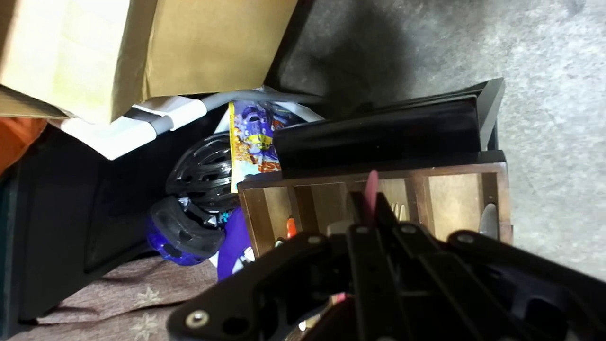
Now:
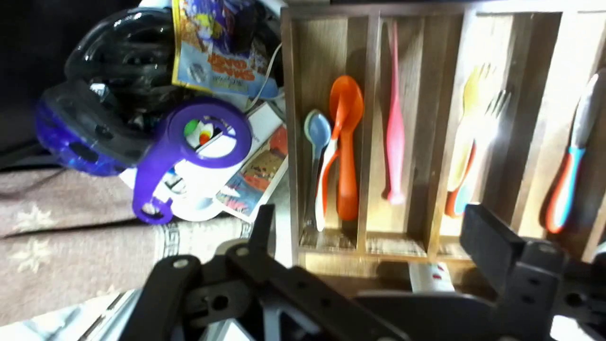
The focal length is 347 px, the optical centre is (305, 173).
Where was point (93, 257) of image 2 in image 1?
hidden
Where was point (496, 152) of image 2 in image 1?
hidden
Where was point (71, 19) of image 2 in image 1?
[167, 153]
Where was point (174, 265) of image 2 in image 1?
on the gripper
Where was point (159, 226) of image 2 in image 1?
hidden
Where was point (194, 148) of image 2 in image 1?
hidden
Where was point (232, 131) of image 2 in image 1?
hidden
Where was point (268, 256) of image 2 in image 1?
on the gripper
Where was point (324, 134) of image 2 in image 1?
hidden
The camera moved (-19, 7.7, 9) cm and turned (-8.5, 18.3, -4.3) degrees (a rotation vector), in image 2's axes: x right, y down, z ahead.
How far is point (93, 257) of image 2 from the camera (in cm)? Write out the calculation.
Match in image 1: hidden, so can't triangulate
Estimated depth ≈ 85.8 cm
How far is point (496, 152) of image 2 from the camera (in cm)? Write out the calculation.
Match in image 1: hidden, so can't triangulate
Estimated depth ≈ 33.5 cm
